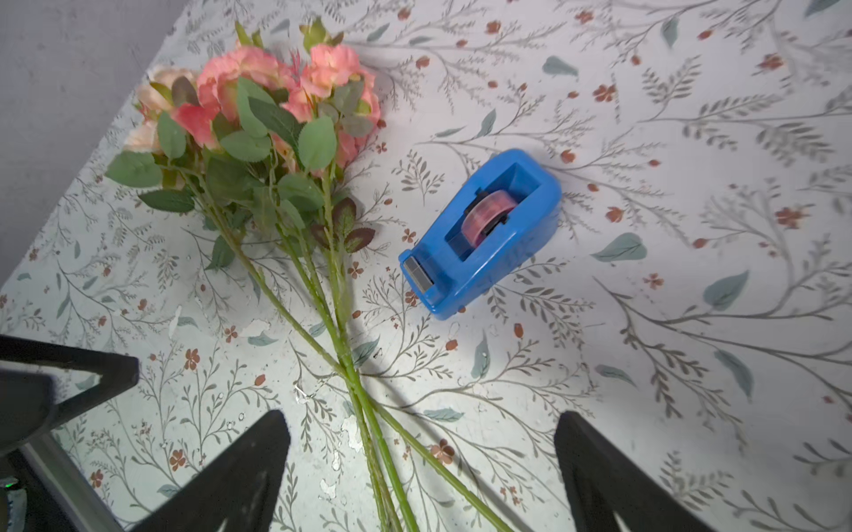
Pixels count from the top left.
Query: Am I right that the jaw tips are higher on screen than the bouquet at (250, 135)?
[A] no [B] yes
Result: [A] no
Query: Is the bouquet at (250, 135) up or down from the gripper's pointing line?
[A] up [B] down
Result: [A] up
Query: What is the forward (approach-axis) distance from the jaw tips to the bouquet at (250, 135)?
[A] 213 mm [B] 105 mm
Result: [A] 213 mm
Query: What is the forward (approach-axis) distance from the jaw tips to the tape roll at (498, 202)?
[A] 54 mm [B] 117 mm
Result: [B] 117 mm
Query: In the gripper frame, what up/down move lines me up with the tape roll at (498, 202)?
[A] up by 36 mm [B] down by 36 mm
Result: [A] up by 36 mm
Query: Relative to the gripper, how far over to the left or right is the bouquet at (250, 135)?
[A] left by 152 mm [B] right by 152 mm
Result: [A] left by 152 mm
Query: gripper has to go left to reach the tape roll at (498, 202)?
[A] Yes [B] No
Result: [B] No
